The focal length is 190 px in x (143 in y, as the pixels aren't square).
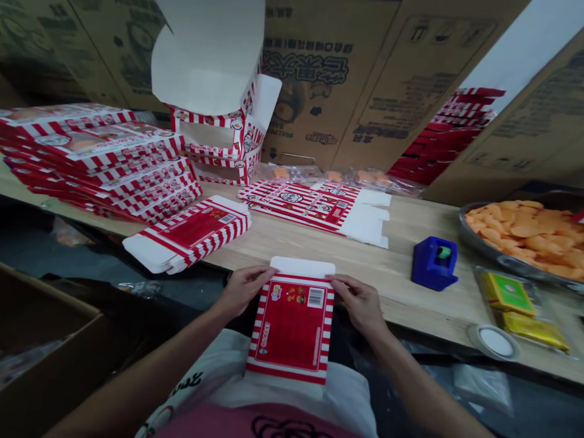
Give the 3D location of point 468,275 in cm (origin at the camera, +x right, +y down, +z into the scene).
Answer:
(42.9, 18.2, 51.0)

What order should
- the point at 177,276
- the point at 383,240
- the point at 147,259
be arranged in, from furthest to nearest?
the point at 177,276
the point at 383,240
the point at 147,259

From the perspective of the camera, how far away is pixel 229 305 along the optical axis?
28.7cm

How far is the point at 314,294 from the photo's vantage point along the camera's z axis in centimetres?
34.6

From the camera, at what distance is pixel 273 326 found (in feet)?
1.080

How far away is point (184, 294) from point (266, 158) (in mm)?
1025

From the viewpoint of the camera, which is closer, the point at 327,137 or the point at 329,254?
the point at 329,254

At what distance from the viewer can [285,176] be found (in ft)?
2.323

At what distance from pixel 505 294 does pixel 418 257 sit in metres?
0.172

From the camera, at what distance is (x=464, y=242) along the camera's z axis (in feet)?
1.969

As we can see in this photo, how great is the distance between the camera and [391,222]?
2.059 feet

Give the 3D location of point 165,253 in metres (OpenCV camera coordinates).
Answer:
(-0.258, 0.092, 0.370)

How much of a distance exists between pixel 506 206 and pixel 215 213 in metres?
0.806

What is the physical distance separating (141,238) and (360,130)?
0.766 metres

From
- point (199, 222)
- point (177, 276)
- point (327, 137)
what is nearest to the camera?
point (199, 222)

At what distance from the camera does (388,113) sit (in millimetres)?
600

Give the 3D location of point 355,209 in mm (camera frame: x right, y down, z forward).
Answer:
(204, -41, 646)

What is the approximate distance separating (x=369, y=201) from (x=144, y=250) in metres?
0.681

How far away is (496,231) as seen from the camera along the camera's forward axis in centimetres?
55.0

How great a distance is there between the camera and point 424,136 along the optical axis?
750 mm

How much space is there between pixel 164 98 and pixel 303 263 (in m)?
0.728

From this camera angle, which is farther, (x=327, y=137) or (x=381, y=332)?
(x=327, y=137)

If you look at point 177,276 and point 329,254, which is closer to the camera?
point 329,254
